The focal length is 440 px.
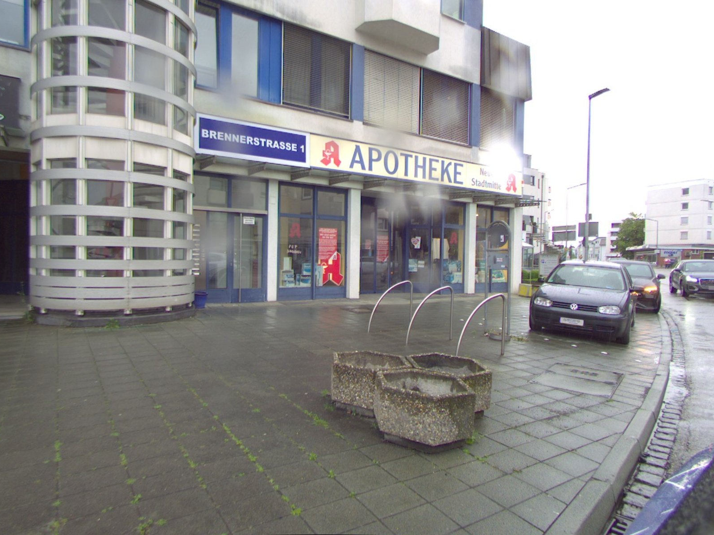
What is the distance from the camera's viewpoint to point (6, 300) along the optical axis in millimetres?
10136

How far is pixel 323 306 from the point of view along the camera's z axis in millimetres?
10849

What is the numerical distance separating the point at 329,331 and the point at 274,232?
4.46 m

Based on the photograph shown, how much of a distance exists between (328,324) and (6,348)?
4878 mm

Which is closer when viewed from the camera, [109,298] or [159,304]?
[109,298]

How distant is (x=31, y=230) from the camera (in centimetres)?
748

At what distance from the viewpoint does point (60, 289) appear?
6.94 meters

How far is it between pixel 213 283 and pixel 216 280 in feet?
0.49

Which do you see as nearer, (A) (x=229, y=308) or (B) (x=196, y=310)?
(B) (x=196, y=310)

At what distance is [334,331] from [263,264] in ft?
13.7

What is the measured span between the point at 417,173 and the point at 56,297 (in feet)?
32.9

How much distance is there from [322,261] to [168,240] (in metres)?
5.30

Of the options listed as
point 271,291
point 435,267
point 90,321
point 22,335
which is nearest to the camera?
point 22,335

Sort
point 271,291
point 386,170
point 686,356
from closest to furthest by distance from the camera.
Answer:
point 686,356 < point 271,291 < point 386,170

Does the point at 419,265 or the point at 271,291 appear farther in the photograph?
the point at 419,265

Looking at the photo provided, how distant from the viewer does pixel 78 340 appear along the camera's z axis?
598 cm

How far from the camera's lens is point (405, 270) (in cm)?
1548

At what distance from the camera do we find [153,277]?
750 cm

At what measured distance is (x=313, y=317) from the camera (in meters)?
9.14

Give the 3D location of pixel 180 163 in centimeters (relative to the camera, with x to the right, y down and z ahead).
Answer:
(-330, -187, 802)

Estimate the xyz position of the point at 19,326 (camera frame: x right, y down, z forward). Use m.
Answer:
(-5.41, 0.92, 6.74)

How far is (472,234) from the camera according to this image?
15441 millimetres

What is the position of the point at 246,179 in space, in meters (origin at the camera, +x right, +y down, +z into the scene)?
(-2.72, -2.11, 10.75)
